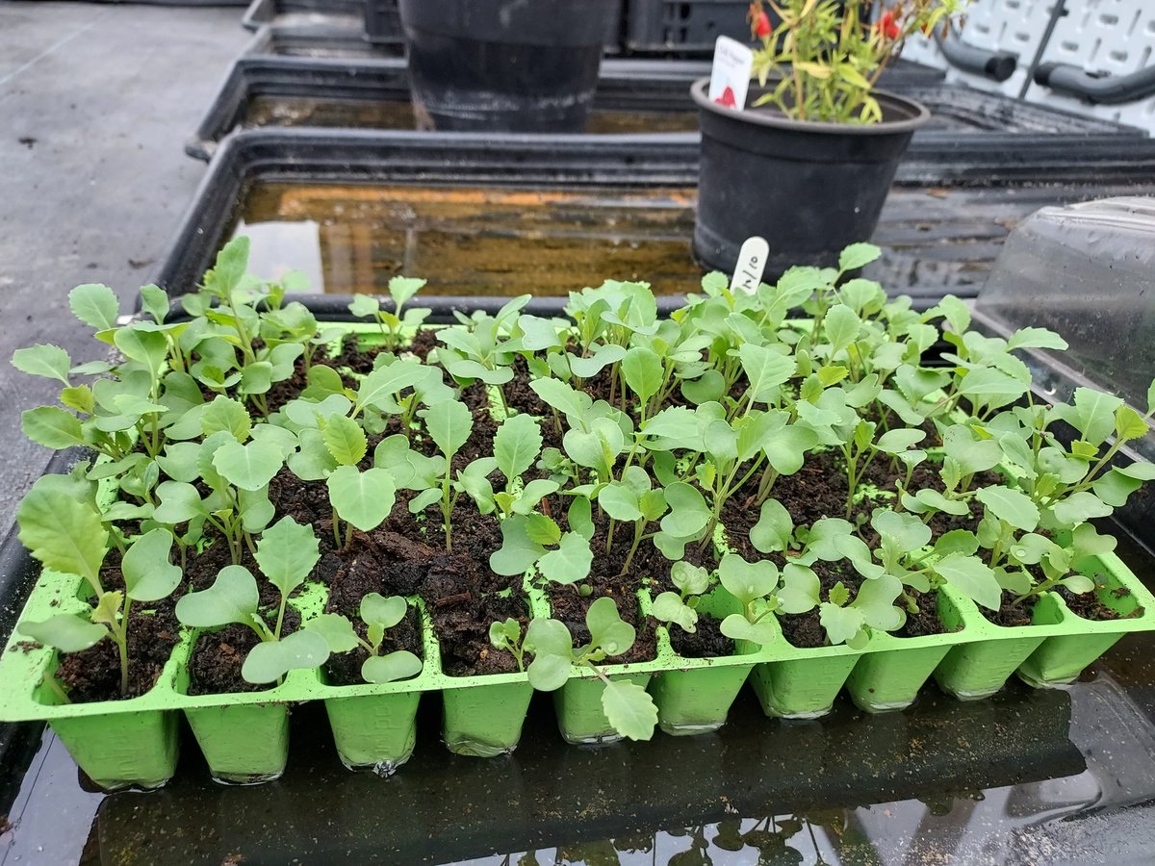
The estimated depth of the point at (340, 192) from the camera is 83.4 cm.
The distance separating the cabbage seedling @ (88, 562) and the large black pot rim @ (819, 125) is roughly 51.9 cm.
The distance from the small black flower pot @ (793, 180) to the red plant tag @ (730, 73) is 8.7 cm.
